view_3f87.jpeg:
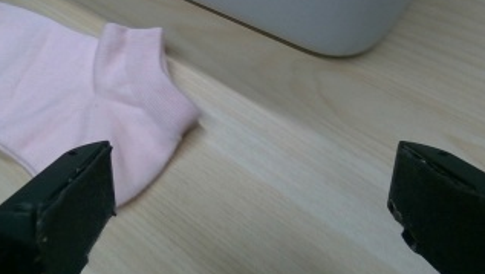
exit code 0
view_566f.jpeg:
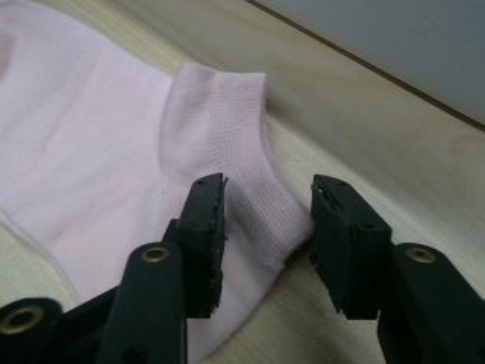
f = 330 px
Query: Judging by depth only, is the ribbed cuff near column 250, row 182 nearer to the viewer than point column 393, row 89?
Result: yes
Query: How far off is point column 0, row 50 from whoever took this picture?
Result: 146 millimeters
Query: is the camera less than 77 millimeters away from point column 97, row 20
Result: no
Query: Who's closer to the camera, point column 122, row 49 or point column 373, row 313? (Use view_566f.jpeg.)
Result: point column 373, row 313
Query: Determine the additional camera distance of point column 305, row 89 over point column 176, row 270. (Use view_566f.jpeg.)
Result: 72 millimeters
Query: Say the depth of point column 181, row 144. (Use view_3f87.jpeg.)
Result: 162 millimeters
